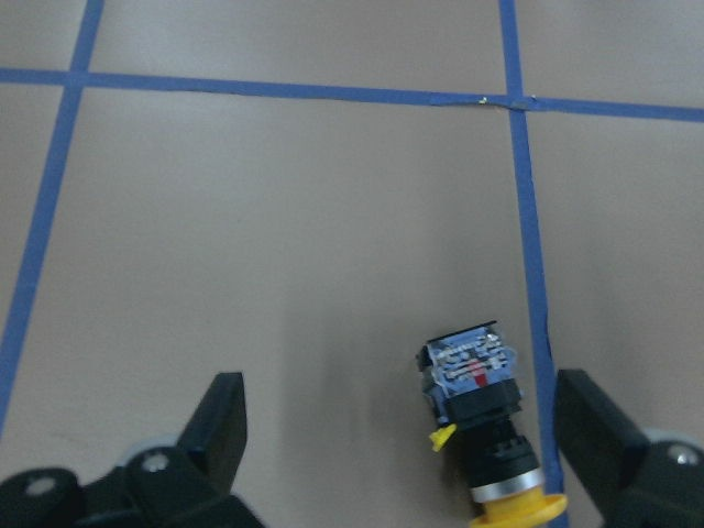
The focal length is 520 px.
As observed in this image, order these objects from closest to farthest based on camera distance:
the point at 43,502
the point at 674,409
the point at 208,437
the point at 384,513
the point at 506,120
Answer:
the point at 43,502 → the point at 208,437 → the point at 384,513 → the point at 674,409 → the point at 506,120

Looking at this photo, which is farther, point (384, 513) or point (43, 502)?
point (384, 513)

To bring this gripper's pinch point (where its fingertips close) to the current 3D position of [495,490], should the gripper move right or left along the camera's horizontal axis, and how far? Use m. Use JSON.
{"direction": "right", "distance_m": 0.040}

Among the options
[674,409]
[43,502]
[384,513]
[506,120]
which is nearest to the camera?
[43,502]

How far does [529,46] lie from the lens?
1.023 ft

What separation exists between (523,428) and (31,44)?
32.2 centimetres

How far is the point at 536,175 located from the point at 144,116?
0.695 feet

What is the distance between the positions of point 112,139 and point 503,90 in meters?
0.22

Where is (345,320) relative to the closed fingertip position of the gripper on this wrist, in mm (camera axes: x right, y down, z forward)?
(-19, -11, 84)

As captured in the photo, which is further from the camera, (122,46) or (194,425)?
(122,46)

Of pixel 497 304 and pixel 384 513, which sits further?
pixel 497 304

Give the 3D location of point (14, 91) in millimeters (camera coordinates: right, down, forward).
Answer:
(-181, -89, 268)

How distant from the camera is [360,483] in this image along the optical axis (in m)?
0.22

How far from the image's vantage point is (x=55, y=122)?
0.865 feet

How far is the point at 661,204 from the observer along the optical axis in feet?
0.93

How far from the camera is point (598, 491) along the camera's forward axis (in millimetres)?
116

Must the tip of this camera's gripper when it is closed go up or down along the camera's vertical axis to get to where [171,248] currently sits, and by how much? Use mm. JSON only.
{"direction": "up", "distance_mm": 45}

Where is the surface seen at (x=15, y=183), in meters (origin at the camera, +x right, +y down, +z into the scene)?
(-0.169, -0.039, 0.251)

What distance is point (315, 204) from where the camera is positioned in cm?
26.3

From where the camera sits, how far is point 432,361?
212 mm

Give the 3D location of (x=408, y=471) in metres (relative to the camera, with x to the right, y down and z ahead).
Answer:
(0.021, 0.091, 0.224)

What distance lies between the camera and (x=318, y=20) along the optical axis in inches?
11.92

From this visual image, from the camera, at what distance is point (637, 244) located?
0.27 metres

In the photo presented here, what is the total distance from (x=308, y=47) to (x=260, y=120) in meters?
0.06

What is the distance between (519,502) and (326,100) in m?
0.22

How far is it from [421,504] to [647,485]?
0.15 m

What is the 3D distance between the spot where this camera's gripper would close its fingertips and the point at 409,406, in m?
0.08
